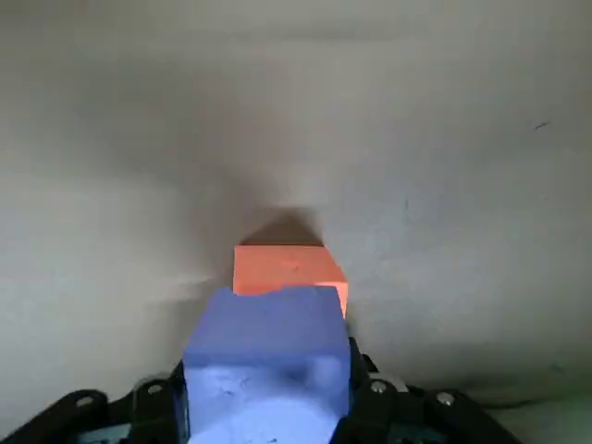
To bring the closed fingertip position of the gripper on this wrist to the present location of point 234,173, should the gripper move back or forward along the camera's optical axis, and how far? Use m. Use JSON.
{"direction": "forward", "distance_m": 0.074}

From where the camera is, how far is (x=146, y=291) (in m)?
0.245

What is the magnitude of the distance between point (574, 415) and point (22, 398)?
1.453 ft

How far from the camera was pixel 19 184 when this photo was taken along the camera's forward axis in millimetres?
219

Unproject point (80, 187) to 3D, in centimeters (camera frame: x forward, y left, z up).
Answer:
(22.3, 13.6, 2.3)

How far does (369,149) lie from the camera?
0.765ft

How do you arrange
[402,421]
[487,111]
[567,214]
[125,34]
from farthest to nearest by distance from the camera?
[567,214] > [487,111] > [125,34] > [402,421]

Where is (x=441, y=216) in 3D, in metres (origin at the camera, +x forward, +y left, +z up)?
(0.251, -0.101, 0.005)

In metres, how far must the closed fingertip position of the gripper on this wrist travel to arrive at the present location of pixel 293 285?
0.030

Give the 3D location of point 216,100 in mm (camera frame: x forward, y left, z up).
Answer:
(216, 49, 75)

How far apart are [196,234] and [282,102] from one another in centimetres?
10.2

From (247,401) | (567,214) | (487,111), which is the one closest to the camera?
(247,401)

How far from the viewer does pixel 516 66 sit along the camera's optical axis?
0.227 m

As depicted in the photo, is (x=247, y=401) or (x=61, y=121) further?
(x=61, y=121)

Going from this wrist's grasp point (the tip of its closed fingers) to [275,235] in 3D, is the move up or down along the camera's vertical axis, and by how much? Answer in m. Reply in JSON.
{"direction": "up", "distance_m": 0.047}

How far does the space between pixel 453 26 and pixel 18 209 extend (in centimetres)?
29.2

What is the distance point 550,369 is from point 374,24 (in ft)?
0.997

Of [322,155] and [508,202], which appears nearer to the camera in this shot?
[322,155]

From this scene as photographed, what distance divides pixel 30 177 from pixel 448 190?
0.883 feet

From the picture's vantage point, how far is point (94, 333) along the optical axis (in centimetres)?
25.0

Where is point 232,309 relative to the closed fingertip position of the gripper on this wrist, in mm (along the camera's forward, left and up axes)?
(-12, 17, 20)

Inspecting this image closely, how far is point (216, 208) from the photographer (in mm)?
234

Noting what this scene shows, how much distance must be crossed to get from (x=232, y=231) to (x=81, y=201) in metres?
0.096

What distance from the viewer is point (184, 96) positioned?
21.4 centimetres

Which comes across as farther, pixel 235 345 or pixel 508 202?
pixel 508 202

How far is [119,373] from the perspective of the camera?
26.0 centimetres

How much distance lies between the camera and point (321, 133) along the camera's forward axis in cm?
22.8
